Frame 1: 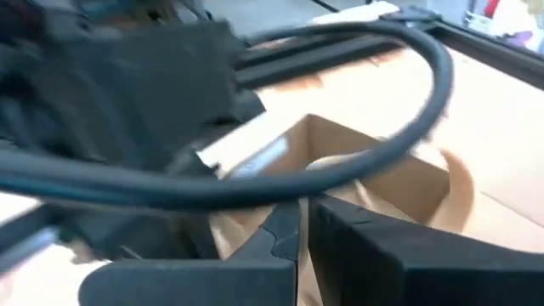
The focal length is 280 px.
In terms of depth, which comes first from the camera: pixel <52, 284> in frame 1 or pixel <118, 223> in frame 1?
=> pixel <118, 223> in frame 1
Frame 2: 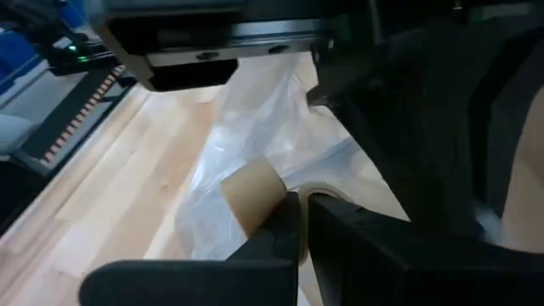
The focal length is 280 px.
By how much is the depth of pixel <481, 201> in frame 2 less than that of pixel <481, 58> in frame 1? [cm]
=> 24 centimetres
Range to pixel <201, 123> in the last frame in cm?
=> 29 centimetres
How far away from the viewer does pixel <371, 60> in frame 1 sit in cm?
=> 36 centimetres
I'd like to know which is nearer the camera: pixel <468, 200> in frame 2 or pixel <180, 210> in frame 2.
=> pixel <468, 200> in frame 2
